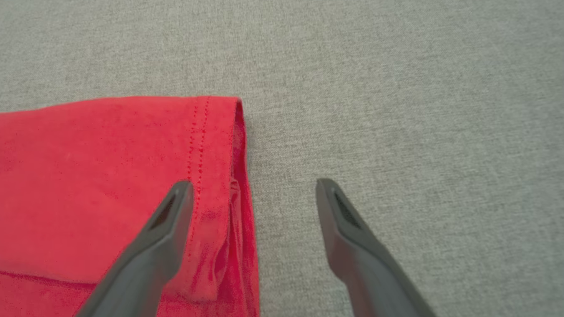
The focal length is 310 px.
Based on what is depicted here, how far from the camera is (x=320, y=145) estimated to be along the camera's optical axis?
0.157m

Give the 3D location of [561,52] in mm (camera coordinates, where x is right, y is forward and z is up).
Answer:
(159, 190, 61)

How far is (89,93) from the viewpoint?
175 mm

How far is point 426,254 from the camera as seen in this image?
13.4 centimetres

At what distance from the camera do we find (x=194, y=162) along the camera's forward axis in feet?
0.455

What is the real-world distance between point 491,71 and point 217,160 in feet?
0.515

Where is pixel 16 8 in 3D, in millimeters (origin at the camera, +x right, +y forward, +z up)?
(-232, 238, 133)

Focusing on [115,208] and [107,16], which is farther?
[107,16]

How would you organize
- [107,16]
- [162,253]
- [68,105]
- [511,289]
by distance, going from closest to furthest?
[162,253], [511,289], [68,105], [107,16]

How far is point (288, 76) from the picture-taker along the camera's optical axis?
0.179m

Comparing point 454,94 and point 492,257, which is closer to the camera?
point 492,257

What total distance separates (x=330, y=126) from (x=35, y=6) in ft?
0.886

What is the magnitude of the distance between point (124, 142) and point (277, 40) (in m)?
0.111

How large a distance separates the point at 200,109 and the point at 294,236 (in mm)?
76

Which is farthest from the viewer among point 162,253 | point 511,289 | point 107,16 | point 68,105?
point 107,16

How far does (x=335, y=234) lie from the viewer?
85mm

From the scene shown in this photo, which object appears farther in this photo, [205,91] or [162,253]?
[205,91]

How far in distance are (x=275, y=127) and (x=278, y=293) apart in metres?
0.080

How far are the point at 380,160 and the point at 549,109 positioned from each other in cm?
9.3

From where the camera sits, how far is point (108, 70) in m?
0.185

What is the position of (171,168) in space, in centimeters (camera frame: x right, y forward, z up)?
(-5.2, 14.0, -0.5)

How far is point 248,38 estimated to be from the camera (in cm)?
19.5

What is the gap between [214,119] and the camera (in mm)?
148
